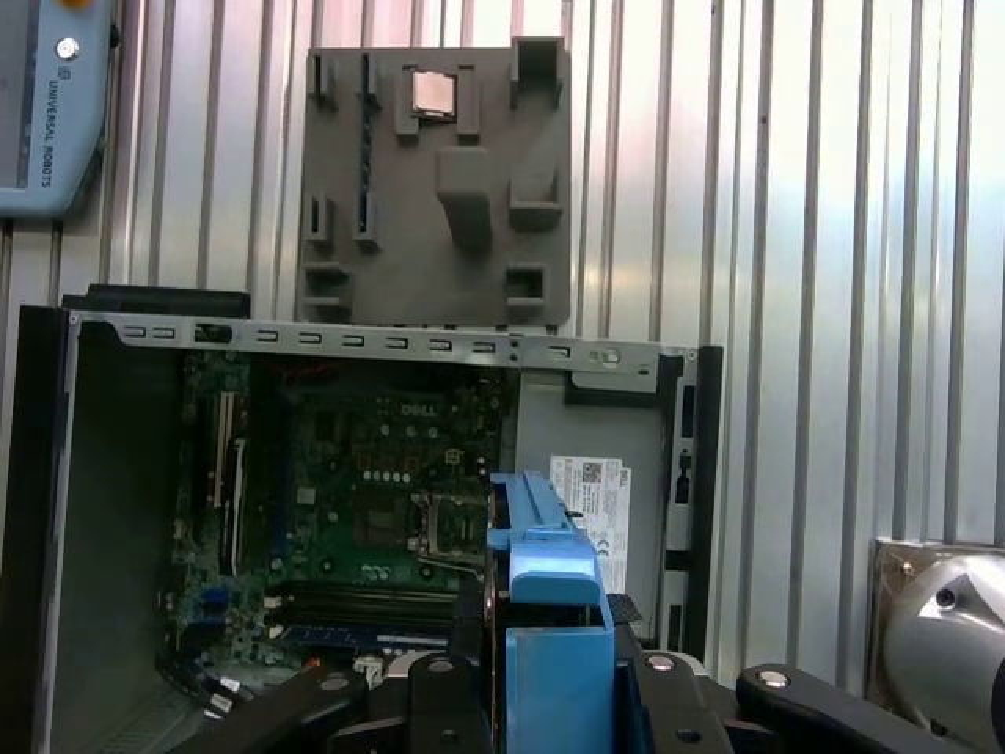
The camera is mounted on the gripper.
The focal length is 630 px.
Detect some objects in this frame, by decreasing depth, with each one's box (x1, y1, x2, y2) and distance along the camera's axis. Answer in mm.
- silver cpu chip: [413, 71, 455, 119]; 476 mm
- green motherboard: [165, 352, 515, 674]; 468 mm
- open computer case: [0, 287, 722, 752]; 467 mm

